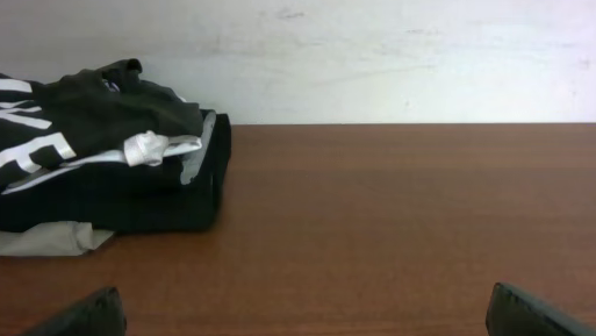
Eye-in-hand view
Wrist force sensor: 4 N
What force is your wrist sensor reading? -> My wrist force sensor reads 4 N.
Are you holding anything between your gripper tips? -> No, nothing.
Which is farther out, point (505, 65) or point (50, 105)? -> point (505, 65)
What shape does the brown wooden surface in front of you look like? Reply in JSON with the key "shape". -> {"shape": "rectangular"}
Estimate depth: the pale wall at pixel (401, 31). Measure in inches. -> 21.7 inches
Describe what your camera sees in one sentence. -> A heap of dark and pale fabric, some of it with white markings, lies at the left of a brown wooden surface against a whitish wall, with two dark gripper tips at the lower corners.
